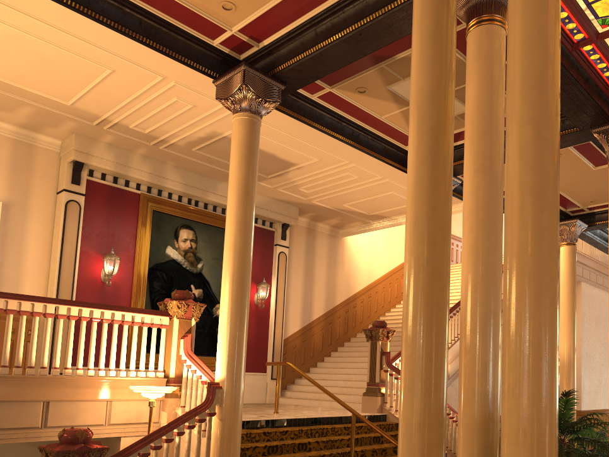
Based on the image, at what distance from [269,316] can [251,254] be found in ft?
21.3

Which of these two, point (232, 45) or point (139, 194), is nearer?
point (232, 45)

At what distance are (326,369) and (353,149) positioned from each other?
5.93 m

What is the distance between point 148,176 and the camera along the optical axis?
36.9ft

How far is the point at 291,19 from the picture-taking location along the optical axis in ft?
22.2

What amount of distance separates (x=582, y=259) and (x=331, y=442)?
13686 mm

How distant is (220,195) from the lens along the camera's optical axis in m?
12.3

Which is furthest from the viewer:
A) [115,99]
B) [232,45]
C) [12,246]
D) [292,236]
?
[292,236]

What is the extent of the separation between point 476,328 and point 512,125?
1.66 metres

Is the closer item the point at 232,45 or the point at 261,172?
the point at 232,45

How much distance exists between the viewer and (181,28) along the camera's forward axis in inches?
279

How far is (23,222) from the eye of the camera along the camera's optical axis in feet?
33.3

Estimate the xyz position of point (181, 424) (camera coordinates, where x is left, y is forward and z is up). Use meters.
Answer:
(1.34, 5.89, -2.14)

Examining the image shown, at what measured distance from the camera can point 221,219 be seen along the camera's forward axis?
12.6 m

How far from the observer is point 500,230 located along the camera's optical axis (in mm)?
4666

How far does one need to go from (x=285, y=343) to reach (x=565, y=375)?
6.65 meters

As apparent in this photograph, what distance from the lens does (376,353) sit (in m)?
10.1

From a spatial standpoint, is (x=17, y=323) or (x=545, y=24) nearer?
(x=545, y=24)

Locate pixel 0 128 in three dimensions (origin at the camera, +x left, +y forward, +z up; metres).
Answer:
(5.16, 10.21, 1.62)

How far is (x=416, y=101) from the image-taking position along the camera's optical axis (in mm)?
4382

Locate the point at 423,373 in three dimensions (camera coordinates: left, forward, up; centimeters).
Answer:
(-86, 376, -102)

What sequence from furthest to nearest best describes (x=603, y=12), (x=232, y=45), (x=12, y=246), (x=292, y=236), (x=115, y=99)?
1. (x=292, y=236)
2. (x=12, y=246)
3. (x=115, y=99)
4. (x=232, y=45)
5. (x=603, y=12)

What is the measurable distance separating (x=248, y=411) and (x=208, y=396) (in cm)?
337
